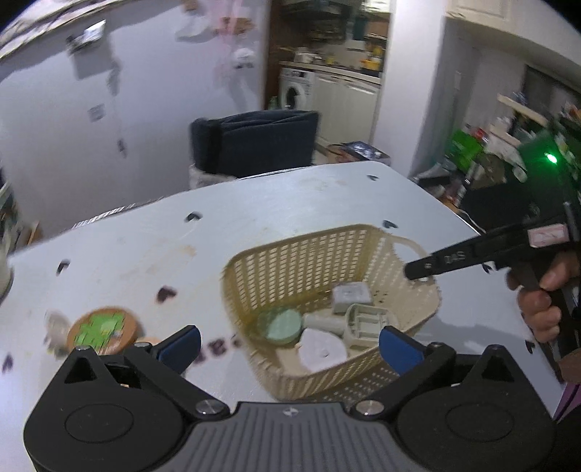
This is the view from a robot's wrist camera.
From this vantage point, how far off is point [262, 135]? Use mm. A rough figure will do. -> 662
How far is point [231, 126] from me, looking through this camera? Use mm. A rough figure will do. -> 616
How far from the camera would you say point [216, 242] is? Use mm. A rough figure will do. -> 411
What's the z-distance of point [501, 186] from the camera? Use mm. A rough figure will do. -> 1147
